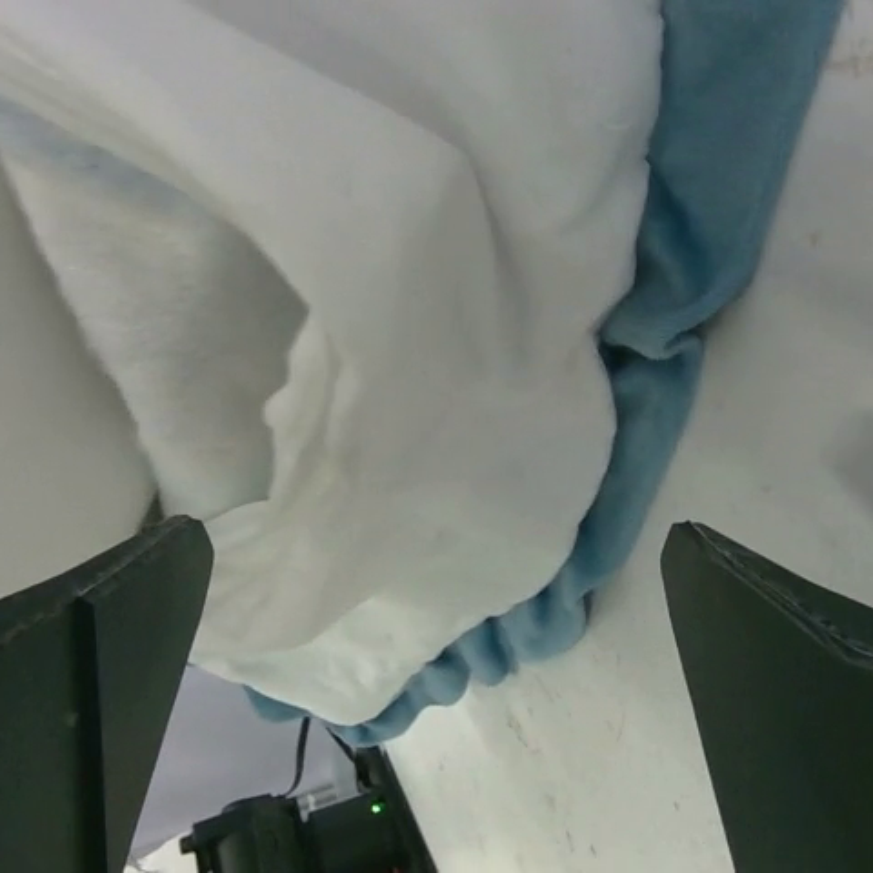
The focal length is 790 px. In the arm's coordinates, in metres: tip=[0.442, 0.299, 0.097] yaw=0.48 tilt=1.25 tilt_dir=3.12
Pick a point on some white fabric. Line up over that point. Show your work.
White fabric: pixel (399, 140)
Spot straight below the gripper: (756, 472)
Error right in the picture ≈ -0.022 m
Error up in the picture ≈ 0.069 m
Picture right, in the arm's axes = (cos(yaw), sin(yaw)) = (cos(0.48), sin(0.48)) = (0.887, 0.462)
Picture up, in the arm's axes = (-sin(yaw), cos(yaw)) = (-0.462, 0.887)
Move = error right × picture right + error up × picture up = -0.022 × (0.887, 0.462) + 0.069 × (-0.462, 0.887) = (-0.051, 0.051) m
Goal = tip + move = (0.442, 0.299) + (-0.051, 0.051) = (0.391, 0.350) m
Distance to move = √((-0.051)² + 0.051²) = 0.072 m
Already lined up (within 0.02 m)? 0.072 ≥ 0.02, so no
